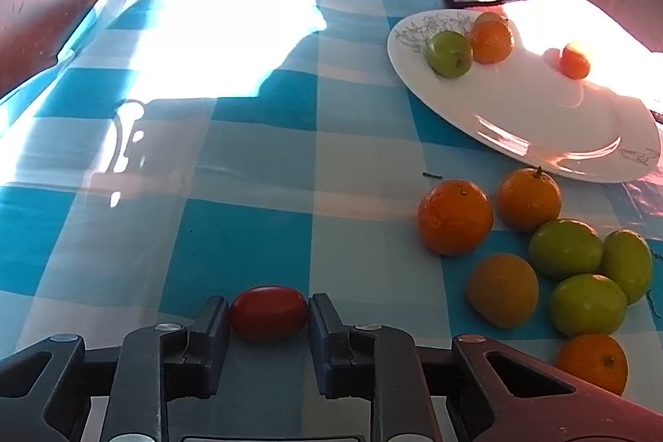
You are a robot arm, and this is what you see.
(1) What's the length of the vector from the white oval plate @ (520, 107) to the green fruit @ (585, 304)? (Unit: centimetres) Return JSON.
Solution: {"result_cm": 15.6}
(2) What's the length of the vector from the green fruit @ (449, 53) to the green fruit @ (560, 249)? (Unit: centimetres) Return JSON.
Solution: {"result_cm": 14.7}
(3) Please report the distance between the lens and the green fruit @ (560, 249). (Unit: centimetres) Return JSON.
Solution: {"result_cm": 17.4}
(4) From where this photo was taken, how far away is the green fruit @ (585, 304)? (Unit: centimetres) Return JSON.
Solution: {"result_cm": 15.3}
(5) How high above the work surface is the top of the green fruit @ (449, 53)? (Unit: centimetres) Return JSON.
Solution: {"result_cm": 3.1}
